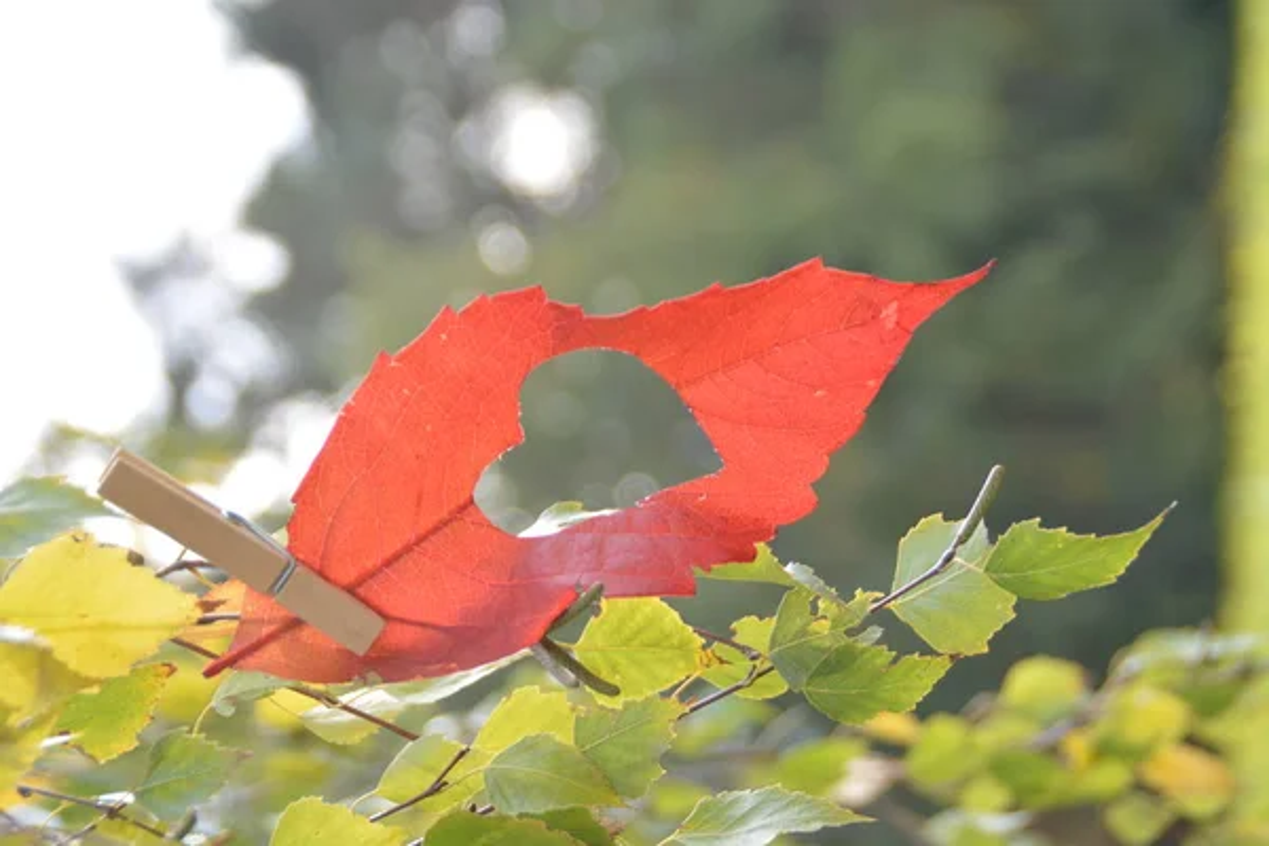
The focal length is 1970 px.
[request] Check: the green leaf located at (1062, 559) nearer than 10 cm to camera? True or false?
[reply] False.
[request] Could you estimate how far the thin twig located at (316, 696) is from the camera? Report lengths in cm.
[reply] 29.5 cm or so.
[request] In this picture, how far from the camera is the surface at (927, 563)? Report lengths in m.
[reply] The surface at (927, 563) sits about 0.302 m away.
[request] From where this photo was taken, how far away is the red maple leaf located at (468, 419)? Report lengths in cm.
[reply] 28.2 cm, roughly.
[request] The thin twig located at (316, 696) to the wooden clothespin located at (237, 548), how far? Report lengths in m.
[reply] About 0.036 m.
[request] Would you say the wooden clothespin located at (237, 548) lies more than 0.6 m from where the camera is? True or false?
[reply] False.
